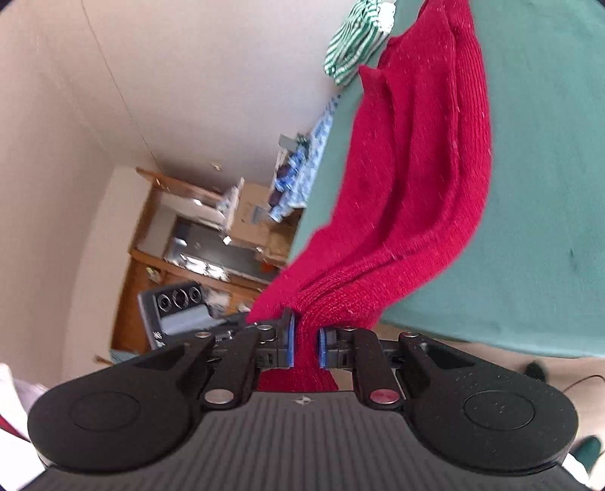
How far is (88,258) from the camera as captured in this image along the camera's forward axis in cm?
229.7

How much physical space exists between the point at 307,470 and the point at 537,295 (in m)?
0.173

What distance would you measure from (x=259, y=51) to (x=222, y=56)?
160 mm

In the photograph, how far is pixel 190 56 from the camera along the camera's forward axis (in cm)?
83.0

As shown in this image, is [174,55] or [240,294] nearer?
[174,55]

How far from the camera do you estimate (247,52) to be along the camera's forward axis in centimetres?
80.3

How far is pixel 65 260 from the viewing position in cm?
198.0

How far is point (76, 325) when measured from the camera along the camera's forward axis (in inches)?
86.72

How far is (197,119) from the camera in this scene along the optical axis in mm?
1304

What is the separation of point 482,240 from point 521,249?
0.124 ft

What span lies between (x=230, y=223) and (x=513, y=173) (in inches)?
57.01

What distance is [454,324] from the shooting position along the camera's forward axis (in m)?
0.193

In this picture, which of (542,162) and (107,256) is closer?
(542,162)

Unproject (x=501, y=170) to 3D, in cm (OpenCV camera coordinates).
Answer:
(15.3, -6.4, 17.7)

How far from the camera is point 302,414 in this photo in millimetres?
52

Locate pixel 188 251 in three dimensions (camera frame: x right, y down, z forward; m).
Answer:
(-1.505, -0.010, 3.357)

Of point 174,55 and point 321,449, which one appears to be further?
point 174,55
